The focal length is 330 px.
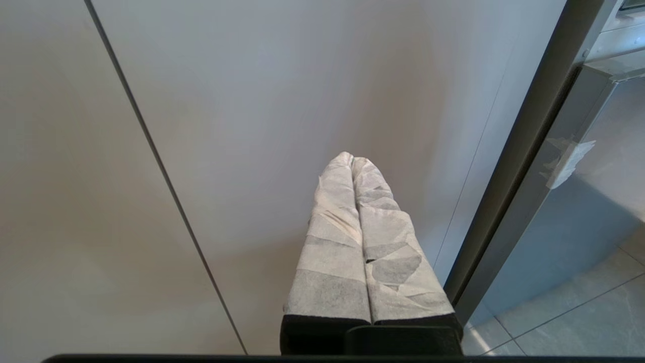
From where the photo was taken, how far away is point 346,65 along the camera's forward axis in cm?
33.8

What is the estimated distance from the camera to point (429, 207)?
1.913 ft

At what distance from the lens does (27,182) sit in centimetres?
28.7

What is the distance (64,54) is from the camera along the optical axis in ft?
0.791

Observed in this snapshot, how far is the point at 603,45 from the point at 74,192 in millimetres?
674

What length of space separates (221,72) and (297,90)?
0.249 feet

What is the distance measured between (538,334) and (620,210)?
41.3 cm

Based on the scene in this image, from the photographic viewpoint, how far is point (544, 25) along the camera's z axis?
423mm

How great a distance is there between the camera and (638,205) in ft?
2.570

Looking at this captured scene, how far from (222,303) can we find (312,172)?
26.9cm

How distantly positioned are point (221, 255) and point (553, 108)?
54.2 cm

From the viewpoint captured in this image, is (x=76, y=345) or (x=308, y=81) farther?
(x=76, y=345)

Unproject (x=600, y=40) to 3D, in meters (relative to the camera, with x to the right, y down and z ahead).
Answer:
(0.389, -0.196, 0.450)

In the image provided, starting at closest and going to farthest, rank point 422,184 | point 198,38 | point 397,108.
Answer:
1. point 198,38
2. point 397,108
3. point 422,184

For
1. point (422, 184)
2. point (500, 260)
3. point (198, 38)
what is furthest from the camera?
point (500, 260)

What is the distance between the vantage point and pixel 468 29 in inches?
14.68

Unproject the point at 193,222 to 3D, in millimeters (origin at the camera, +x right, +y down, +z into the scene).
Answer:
(-145, 45, 388)

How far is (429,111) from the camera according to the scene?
43.1cm

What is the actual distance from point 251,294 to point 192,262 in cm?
13.6

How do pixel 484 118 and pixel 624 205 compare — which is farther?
pixel 624 205

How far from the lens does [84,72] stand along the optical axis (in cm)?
25.3

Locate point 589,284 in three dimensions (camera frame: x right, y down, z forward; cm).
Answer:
(85.1, 31.7, 101.9)

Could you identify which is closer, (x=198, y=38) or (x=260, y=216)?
(x=198, y=38)
